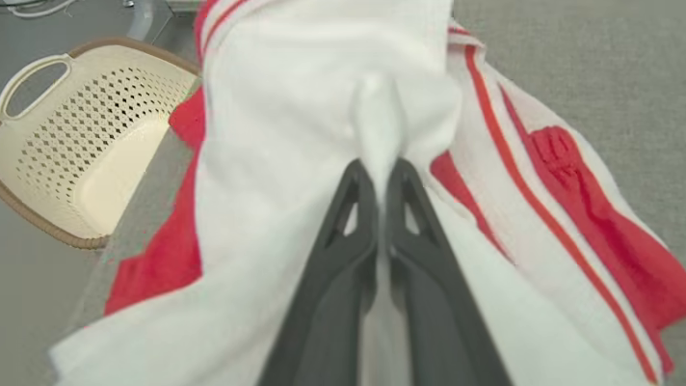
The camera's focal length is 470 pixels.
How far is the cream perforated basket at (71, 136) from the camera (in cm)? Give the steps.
True size ≈ 26.3 cm
Edge pixels: (24, 218), (128, 40)
Size in the image = √((128 − 24)² + (218 − 40)²) = 206 px
Distance from the camera = focal length × true size ÷ size in the image = 470 × 26.3 ÷ 206 = 60.0 cm
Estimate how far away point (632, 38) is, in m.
0.237
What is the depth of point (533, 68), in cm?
23.2
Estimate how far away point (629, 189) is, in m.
0.184
